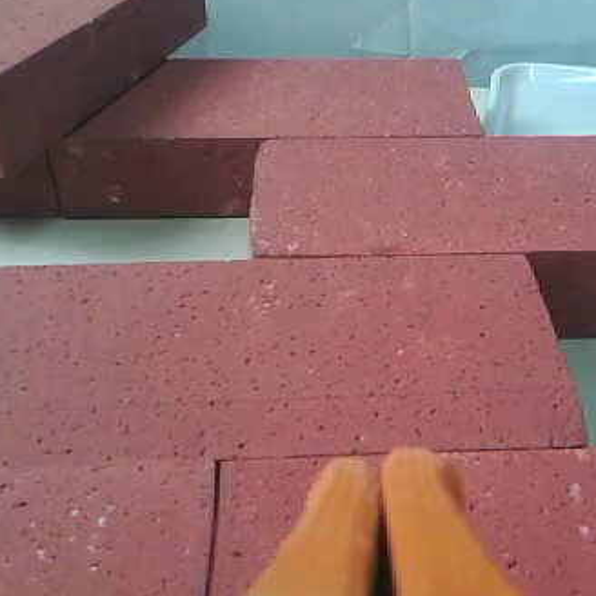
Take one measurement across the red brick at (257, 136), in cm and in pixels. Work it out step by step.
Physical size ≈ 22.3 cm
Opposite edges: (67, 140), (480, 133)
Size in pixels = sqrt((480 - 67)^2 + (140 - 133)^2) = 413 px
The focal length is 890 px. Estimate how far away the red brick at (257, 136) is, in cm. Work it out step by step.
Distance = focal length * physical size / size in pixels = 890 * 22.3 / 413 = 48.1 cm
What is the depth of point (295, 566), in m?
0.087
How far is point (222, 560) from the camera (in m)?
0.259
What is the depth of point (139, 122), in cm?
49.4
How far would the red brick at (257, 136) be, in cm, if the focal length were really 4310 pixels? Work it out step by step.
Distance = focal length * physical size / size in pixels = 4310 * 22.3 / 413 = 232.7 cm
